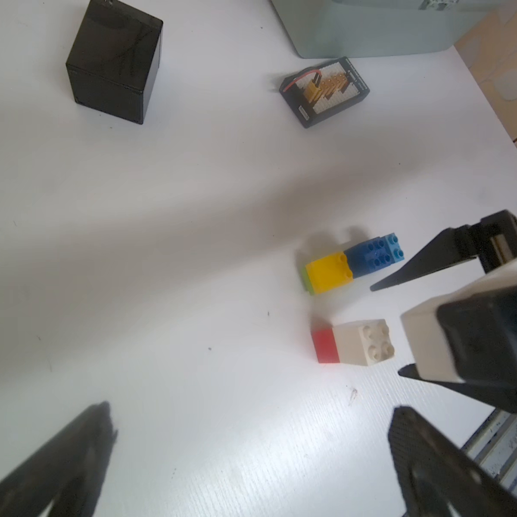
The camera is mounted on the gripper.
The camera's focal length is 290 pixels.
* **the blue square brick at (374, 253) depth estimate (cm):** 30
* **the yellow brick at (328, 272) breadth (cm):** 4
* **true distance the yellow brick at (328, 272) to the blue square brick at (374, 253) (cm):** 5
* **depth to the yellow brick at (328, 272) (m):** 0.30
